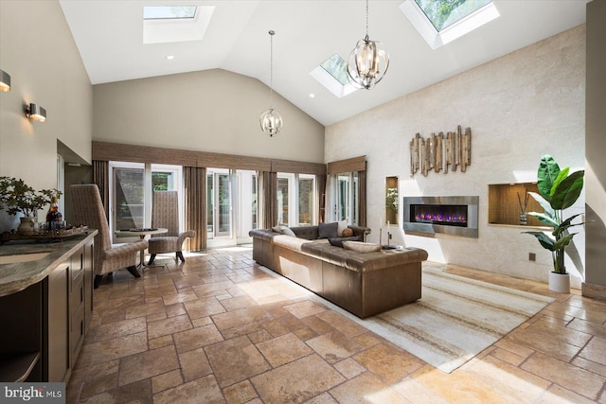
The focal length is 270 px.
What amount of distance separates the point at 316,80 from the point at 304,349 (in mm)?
6196

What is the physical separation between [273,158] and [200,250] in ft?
10.4

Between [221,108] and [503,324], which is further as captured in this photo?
[221,108]

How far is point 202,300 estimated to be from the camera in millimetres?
3432

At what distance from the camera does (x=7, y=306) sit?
120cm

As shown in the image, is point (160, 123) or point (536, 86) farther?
point (160, 123)

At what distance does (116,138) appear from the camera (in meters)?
5.90

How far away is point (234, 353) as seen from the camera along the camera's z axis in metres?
2.24

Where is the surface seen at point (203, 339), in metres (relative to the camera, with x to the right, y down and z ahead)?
(-0.90, 1.24, 2.47)

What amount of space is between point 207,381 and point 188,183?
5501mm

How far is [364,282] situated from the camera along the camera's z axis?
9.40 feet

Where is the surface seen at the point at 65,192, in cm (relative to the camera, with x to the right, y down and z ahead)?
(-480, -19, 553)

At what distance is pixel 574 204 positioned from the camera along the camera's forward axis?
3.89 meters

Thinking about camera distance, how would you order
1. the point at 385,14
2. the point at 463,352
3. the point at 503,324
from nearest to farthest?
the point at 463,352 → the point at 503,324 → the point at 385,14

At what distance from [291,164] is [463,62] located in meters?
4.75

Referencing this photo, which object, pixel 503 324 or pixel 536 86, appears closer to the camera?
pixel 503 324

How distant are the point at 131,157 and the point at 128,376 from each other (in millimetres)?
5256

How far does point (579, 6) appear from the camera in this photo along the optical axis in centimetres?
364

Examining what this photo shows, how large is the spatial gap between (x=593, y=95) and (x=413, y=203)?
3.20 metres

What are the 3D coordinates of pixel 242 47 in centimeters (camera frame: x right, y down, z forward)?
(-132, -340, 601)

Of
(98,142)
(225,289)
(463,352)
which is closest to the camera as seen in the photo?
(463,352)

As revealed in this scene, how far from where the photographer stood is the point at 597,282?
3.52m

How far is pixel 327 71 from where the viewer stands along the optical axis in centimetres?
681
